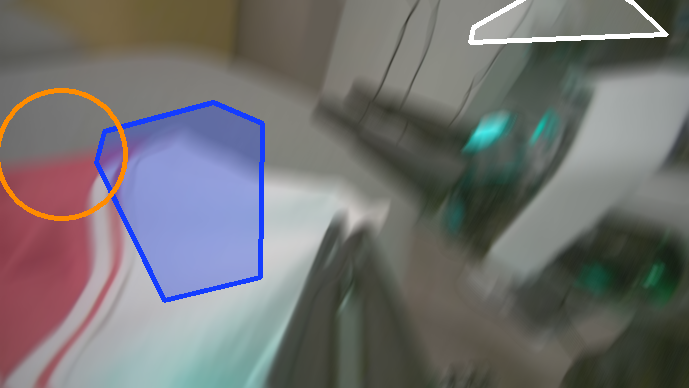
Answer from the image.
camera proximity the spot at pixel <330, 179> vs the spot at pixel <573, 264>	The spot at pixel <573, 264>
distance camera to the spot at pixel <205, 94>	37.0 centimetres
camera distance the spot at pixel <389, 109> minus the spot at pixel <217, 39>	-51.2 centimetres
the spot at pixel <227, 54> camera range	72.4 centimetres
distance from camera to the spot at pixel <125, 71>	35.3 centimetres
